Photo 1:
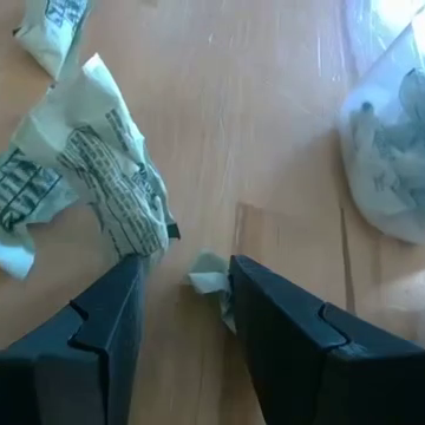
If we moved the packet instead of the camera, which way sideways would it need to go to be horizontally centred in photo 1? right
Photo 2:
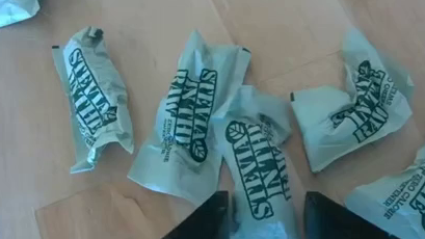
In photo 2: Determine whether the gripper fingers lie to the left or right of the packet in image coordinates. right
